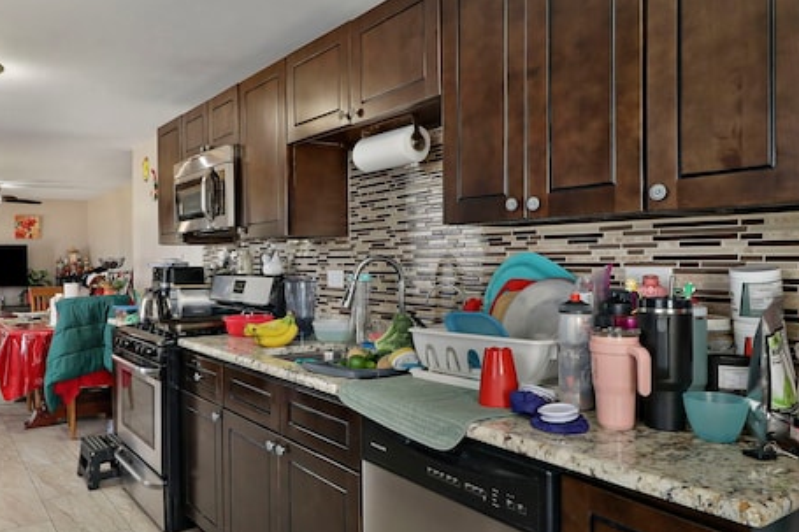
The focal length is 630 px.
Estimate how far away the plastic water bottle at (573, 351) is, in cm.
143.8
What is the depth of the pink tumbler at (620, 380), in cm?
128.3
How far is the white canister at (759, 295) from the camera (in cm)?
144.4
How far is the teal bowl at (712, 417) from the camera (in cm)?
119.1
